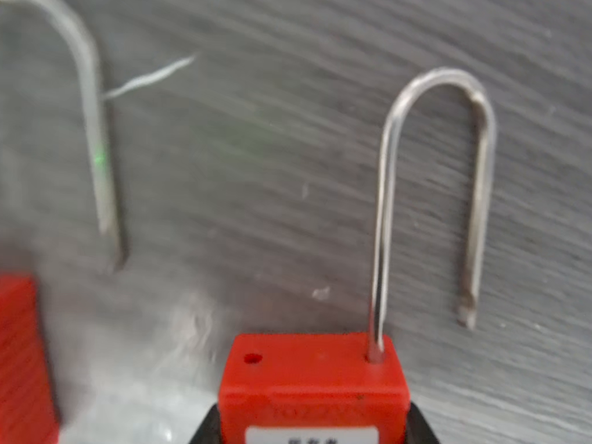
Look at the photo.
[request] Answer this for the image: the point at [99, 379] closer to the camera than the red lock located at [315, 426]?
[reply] no
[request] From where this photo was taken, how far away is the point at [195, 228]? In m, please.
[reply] The distance from the camera to the point at [195, 228] is 0.094 m.
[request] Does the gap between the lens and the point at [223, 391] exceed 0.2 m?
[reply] no
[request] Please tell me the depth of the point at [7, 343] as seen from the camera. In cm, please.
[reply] The estimated depth of the point at [7, 343] from the camera is 9.0 cm.
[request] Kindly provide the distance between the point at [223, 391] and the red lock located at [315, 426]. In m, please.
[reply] Between the point at [223, 391] and the red lock located at [315, 426], the distance is 0.019 m.
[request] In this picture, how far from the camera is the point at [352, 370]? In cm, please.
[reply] The estimated depth of the point at [352, 370] from the camera is 8.6 cm.
